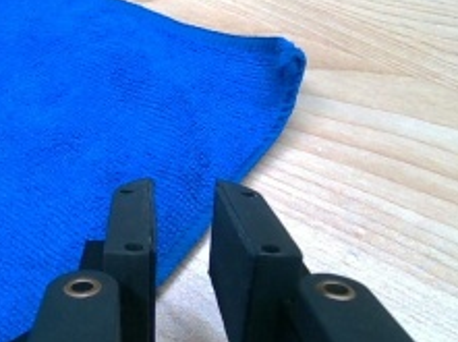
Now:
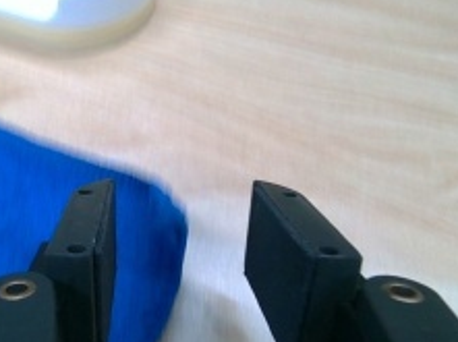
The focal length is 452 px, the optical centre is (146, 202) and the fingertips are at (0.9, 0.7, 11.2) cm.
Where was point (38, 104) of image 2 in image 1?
[180, 4]
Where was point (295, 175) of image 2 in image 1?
[389, 62]
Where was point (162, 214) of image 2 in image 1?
[286, 53]
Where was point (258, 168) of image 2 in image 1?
[358, 57]
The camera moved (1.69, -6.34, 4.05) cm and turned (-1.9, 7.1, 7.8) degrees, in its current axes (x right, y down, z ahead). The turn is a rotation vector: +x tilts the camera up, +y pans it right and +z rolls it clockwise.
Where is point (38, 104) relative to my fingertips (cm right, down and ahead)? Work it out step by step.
In image 1: (180, 4)
Lens distortion: small
With the camera's turn undone = (180, 4) rotated by (1.9, -7.1, -7.8) degrees = (95, -14)
Shift in y = -14 - 104 = -118 px
Pixels from centre = -14 - 202 = -216 px
Depth = (focal length * move down - pixels from centre * move ahead) / shift = (452 * (-6.34) - (-216) * 4.05) / (-118) = (-2865.68 - (-874.8)) / (-118) = -1990.88 / (-118) = 16.9 cm
Right of the camera = (x - centre x) * depth / focal length = (38 - 146) * 16.9 / 452 = -4.0 cm
Down from the camera = (y - centre y) * depth / focal length = (104 - 202) * 16.9 / 452 = -3.7 cm
Offset = (right, down, depth) - fingertips = (-4.0, -3.7, 16.9) - (0.9, 0.7, 11.2) = (-4.9, -4.4, 5.7) cm
Between the fingers? no
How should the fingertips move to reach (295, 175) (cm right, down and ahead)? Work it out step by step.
In image 1: (389, 62)
Lens distortion: small
With the camera's turn undone = (389, 62) rotated by (1.9, -7.1, -7.8) degrees = (303, 27)
Shift in y = 27 - 175 = -148 px
Pixels from centre = 27 - 202 = -175 px
Depth = (focal length * move down - pixels from centre * move ahead) / shift = (452 * (-6.34) - (-175) * 4.05) / (-148) = (-2865.68 - (-708.75)) / (-148) = -2156.93 / (-148) = 14.6 cm
Right of the camera = (x - centre x) * depth / focal length = (295 - 146) * 14.6 / 452 = 4.8 cm
Down from the camera = (y - centre y) * depth / focal length = (175 - 202) * 14.6 / 452 = -0.9 cm
Offset = (right, down, depth) - fingertips = (4.8, -0.9, 14.6) - (0.9, 0.7, 11.2) = (3.9, -1.6, 3.4) cm
Between the fingers? no
